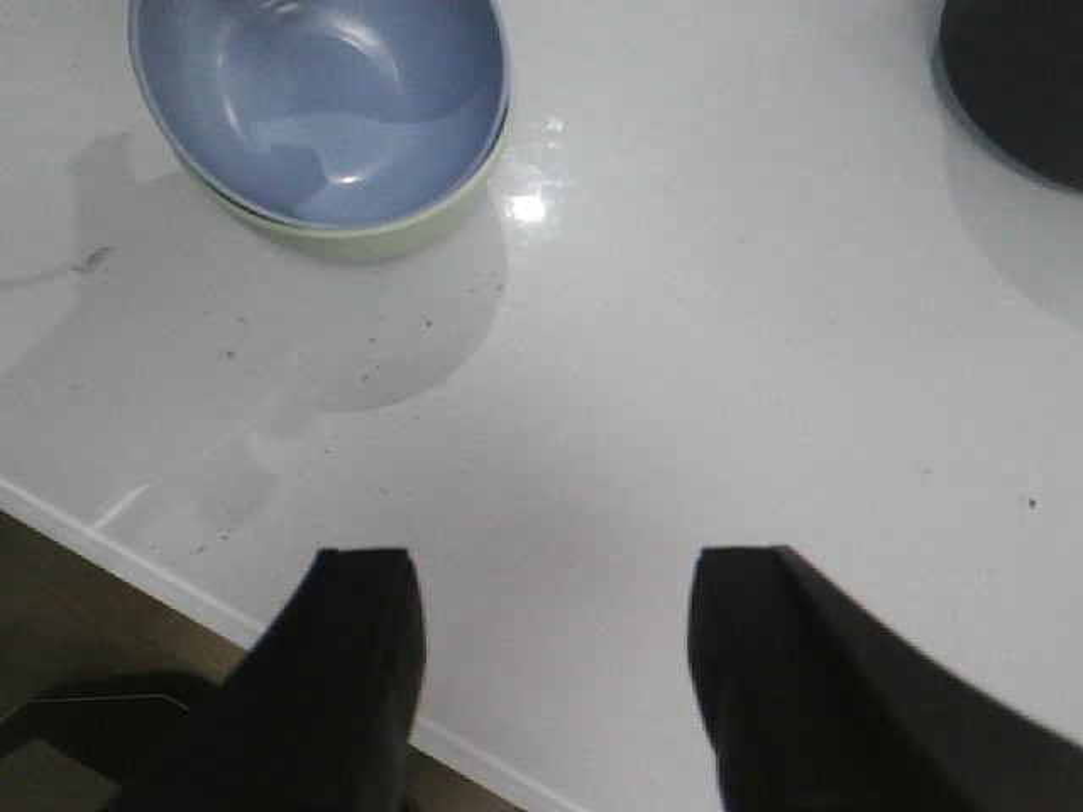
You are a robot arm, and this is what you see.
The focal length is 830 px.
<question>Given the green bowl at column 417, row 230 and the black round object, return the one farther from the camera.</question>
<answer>the black round object</answer>
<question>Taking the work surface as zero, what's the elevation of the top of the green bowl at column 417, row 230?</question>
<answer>5.7 cm</answer>
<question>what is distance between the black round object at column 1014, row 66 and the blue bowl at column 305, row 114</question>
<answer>31.1 cm</answer>
